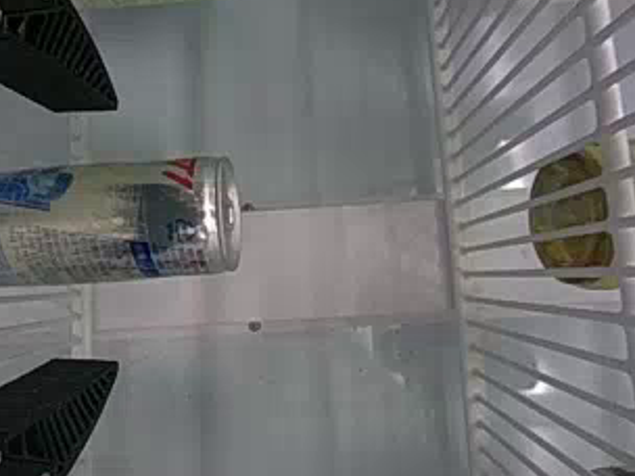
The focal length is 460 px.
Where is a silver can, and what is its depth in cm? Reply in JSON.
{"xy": [95, 222], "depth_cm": 18.2}
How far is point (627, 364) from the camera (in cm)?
16.0
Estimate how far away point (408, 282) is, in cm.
33.4
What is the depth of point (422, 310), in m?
0.332
